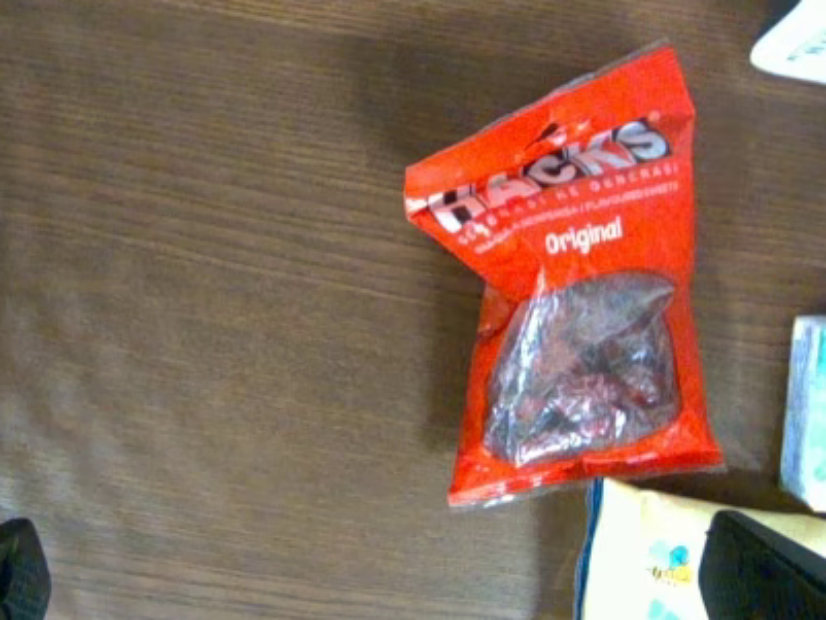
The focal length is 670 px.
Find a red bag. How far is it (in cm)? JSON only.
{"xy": [553, 200], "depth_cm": 22.3}
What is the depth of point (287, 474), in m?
0.30
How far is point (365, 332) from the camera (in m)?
0.29
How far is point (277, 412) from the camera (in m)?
0.29
